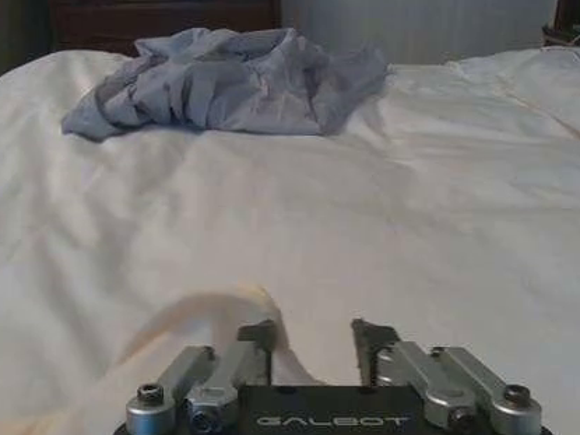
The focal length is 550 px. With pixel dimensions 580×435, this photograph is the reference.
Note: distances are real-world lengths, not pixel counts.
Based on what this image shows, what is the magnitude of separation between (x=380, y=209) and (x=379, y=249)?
3.52 inches

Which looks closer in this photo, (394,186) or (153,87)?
(394,186)

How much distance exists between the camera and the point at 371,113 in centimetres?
90.5

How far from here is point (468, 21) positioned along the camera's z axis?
316.4 cm

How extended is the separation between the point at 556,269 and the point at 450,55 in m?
3.034

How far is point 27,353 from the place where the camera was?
0.355 m

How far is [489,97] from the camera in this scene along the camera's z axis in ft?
3.391

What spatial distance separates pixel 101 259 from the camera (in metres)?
0.457

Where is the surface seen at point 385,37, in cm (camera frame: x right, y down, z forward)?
(55.4, -105.3, 318.9)

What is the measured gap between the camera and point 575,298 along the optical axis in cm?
39.9

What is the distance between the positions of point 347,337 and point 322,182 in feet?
0.886

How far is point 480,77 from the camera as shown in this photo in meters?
1.224

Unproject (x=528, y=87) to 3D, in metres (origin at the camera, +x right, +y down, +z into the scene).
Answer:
(0.436, -0.238, 0.997)

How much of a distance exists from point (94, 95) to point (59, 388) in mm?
532

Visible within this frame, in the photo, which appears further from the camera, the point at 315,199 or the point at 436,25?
the point at 436,25

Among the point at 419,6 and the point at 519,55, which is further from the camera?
the point at 419,6

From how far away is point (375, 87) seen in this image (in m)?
1.096

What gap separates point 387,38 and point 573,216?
2.896 meters

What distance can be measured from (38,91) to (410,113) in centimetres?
69.3

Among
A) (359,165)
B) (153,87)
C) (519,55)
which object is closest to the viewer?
(359,165)

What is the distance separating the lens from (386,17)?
316.0cm

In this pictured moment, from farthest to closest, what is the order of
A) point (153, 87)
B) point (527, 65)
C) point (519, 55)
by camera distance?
point (519, 55) → point (527, 65) → point (153, 87)

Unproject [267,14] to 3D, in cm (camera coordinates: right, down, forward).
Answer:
(-11.0, -99.3, 267.0)
